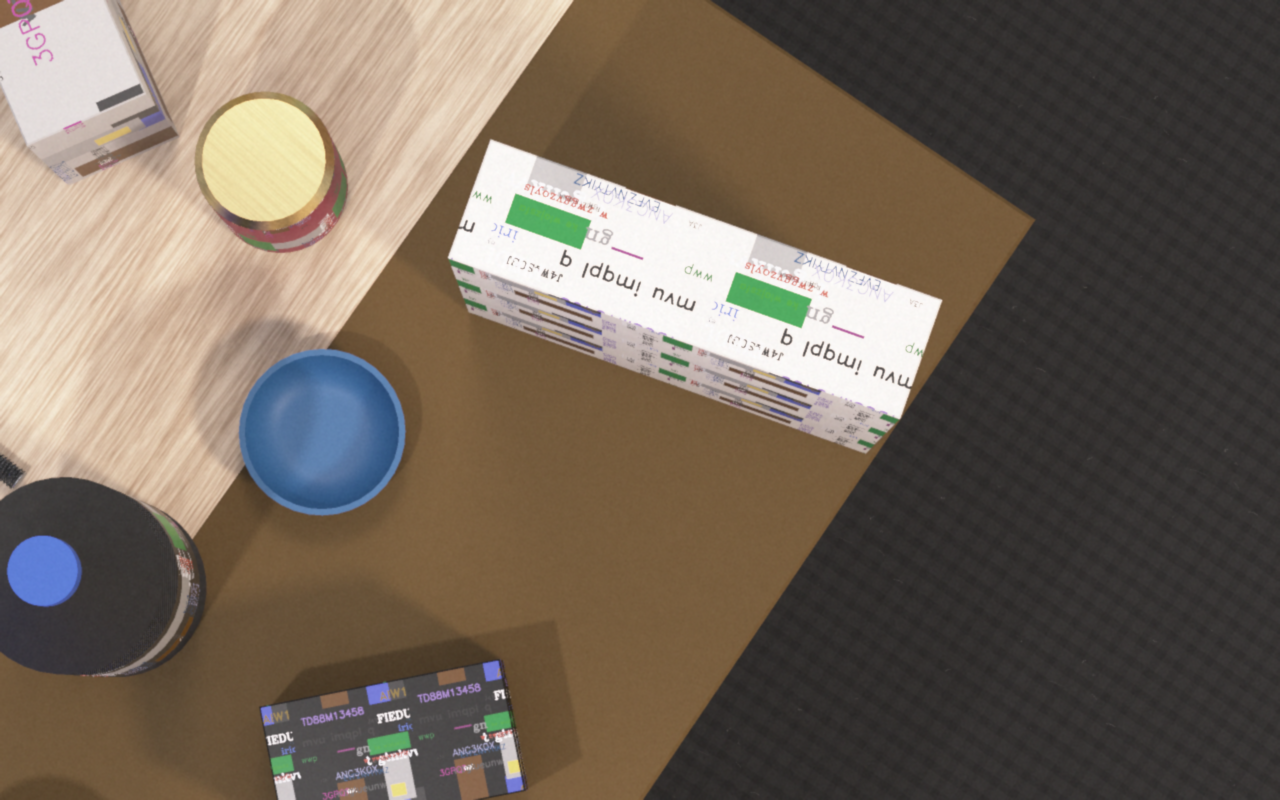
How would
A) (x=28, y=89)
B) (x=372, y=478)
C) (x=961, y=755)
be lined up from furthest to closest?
(x=961, y=755) → (x=372, y=478) → (x=28, y=89)

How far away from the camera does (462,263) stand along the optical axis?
2.104 metres

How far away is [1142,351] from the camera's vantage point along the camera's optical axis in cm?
304.7

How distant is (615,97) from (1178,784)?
819 mm

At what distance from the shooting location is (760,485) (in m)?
2.389

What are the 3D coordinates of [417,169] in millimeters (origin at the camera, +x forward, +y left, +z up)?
(2397, 110, 114)

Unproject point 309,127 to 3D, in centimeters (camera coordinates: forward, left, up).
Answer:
(227.5, 15.6, 12.8)

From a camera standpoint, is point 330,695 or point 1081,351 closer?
point 330,695

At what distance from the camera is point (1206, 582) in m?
3.038

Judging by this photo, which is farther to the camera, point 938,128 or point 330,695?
point 938,128

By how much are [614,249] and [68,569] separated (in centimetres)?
27.3

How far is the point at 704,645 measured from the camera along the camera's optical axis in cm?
238.4

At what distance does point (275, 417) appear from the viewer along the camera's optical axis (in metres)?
2.383

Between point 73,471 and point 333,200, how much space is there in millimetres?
197

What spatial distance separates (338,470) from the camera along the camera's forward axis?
93.83 inches

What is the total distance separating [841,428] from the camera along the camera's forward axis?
7.475ft

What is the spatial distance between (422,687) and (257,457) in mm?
151
